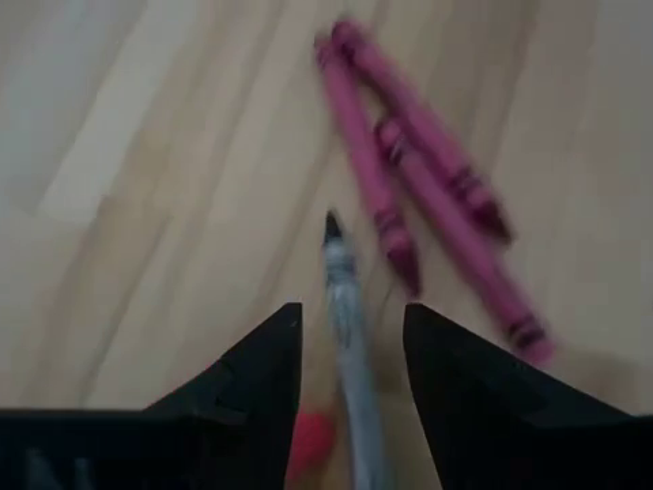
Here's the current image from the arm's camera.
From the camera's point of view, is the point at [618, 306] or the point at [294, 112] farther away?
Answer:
point at [294, 112]
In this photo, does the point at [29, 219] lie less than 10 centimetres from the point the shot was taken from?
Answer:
no
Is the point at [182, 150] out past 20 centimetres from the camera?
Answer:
no
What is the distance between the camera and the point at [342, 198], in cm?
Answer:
13.2
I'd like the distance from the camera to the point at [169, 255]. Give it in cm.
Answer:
13.3
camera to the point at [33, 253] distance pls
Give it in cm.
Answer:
13.9
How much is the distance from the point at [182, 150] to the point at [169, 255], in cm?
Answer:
3.6
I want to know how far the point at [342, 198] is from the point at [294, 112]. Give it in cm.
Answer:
3.5
